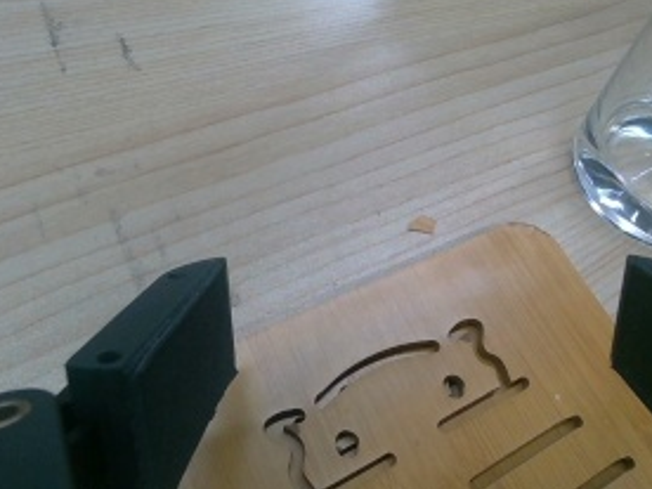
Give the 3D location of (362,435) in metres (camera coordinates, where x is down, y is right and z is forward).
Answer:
(0.047, 0.009, 0.125)

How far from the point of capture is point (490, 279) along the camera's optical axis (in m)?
0.15

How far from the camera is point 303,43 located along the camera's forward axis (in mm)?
197

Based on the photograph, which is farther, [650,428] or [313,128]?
[313,128]

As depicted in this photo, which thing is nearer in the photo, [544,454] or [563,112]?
[544,454]

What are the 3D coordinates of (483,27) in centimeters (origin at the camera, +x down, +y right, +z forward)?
(-9.2, 6.7, 21.4)

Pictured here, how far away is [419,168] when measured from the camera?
174 mm

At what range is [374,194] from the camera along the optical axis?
0.17 metres

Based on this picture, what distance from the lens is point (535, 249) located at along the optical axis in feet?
0.50

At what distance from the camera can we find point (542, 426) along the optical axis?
12.7 cm

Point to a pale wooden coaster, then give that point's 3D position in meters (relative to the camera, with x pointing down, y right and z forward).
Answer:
[461,364], at (0.032, 0.037, 0.134)

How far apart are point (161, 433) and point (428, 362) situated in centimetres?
8.1

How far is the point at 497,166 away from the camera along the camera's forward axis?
17.8 cm

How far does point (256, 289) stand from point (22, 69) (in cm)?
11.0

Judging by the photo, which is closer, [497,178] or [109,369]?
[109,369]

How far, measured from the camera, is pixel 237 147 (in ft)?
0.56

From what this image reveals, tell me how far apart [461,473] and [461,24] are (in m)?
0.18

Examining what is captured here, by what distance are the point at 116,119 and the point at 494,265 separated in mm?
128
